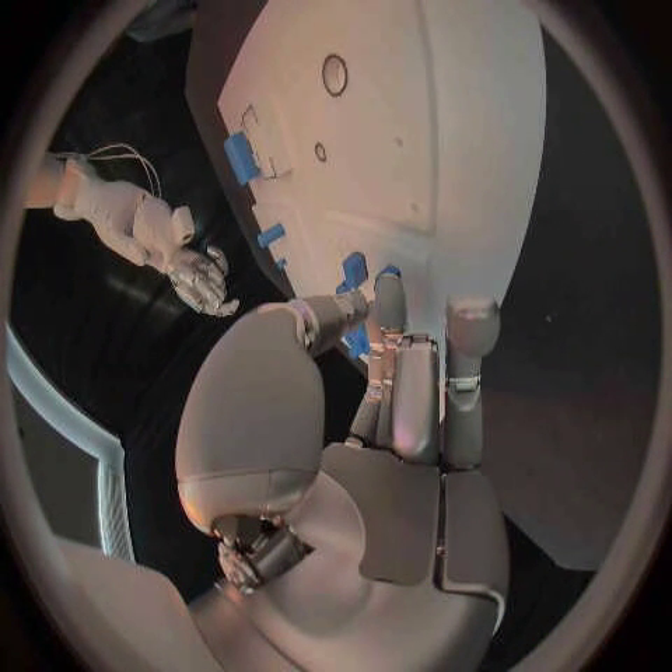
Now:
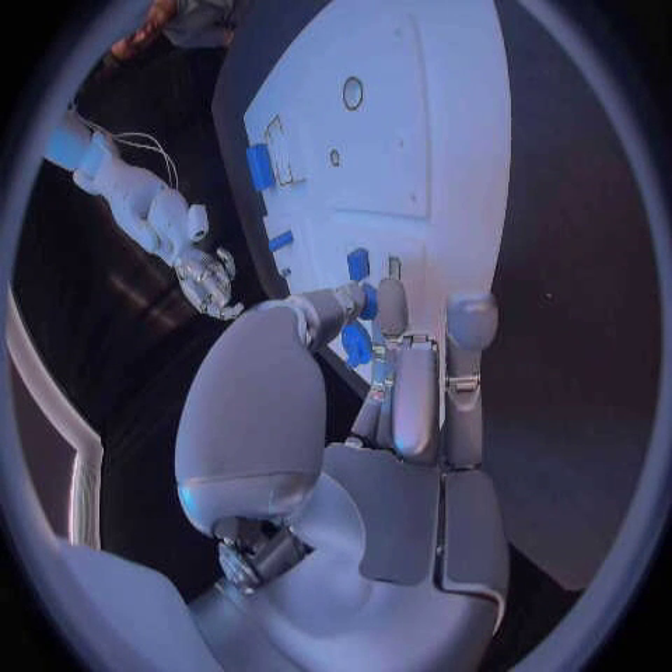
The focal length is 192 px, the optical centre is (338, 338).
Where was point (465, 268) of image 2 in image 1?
[471, 287]
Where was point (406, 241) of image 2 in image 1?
[407, 250]
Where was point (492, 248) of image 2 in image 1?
[503, 273]
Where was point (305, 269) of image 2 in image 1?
[301, 261]
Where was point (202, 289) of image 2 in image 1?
[196, 292]
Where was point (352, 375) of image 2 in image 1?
[355, 358]
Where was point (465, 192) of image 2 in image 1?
[477, 208]
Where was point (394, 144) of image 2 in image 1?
[390, 141]
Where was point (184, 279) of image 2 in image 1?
[177, 284]
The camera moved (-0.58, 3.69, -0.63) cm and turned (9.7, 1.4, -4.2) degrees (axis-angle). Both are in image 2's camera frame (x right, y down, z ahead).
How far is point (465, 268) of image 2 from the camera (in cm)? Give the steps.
Same point in image 1: (471, 287)
Lens distortion: too large to triangulate
Estimated depth ≈ 11.2 cm
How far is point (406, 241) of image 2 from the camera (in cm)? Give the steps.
Same point in image 1: (407, 250)
Lens distortion: too large to triangulate
Estimated depth ≈ 13.9 cm
